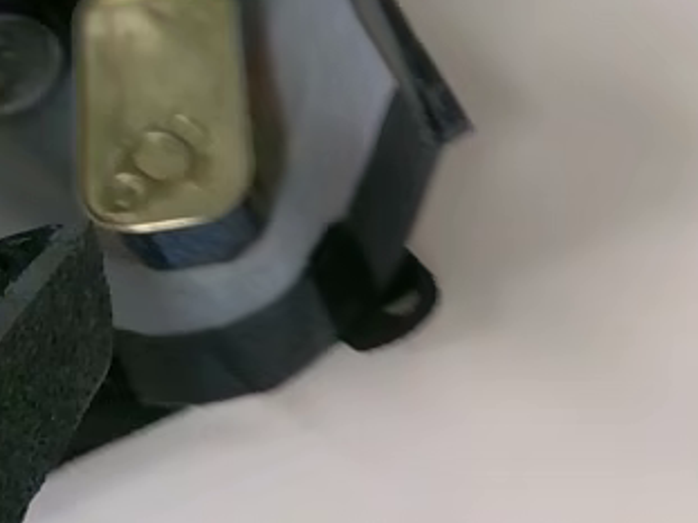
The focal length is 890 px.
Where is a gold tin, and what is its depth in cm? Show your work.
Location: (164, 124)
Edges: (77, 106), (245, 97)
Size in the image = √((245 − 77)² + (106 − 97)²) = 168 px
Physical size ≈ 5.5 cm
Depth = focal length × physical size ÷ size in the image = 890 × 5.5 ÷ 168 = 29.1 cm
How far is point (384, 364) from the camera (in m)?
0.311
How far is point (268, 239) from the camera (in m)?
0.323
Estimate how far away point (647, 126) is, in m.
0.361
